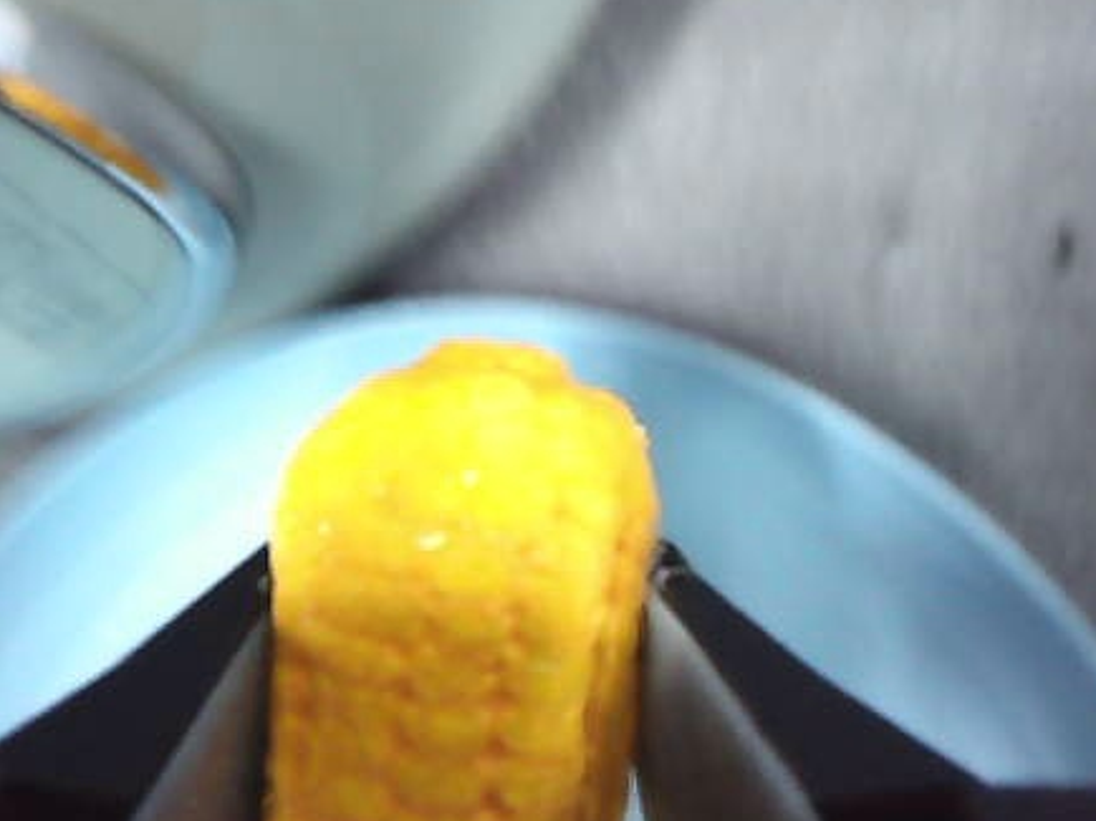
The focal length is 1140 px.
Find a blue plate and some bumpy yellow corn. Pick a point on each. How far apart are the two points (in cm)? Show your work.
Blue plate: at (796, 506), depth ≈ 16.1 cm
Bumpy yellow corn: at (465, 531), depth ≈ 9.8 cm
Offset across the image ≈ 4.8 cm
Depth offset = 16.1 − 9.8 = 6.3 cm
Distance = √(offset across the image² + depth offset²) = √(4.8² + 6.3²) = 7.9 cm
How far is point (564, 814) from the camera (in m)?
0.096
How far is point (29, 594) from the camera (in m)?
0.192
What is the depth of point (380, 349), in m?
0.180
